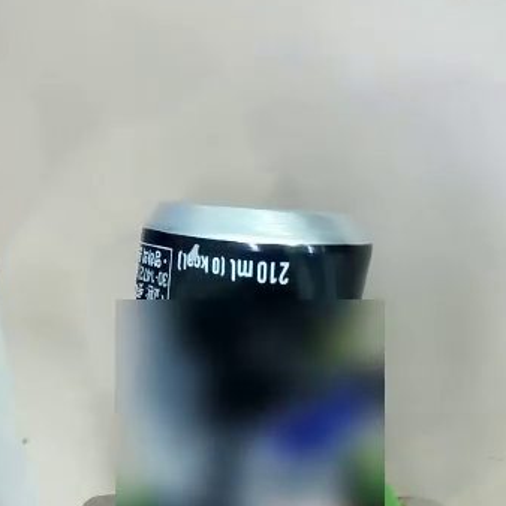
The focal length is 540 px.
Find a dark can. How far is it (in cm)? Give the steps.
Position in the image: (202, 250)
Edge pixels: (141, 251), (370, 251)
Size in the image = 370 - 141 = 229 px
Real size ≈ 4.8 cm
Depth = focal length * real size / size in the image = 540 * 4.8 / 229 = 11.3 cm
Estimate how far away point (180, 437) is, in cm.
10.2
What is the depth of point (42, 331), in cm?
18.0
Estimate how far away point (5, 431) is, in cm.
133.9
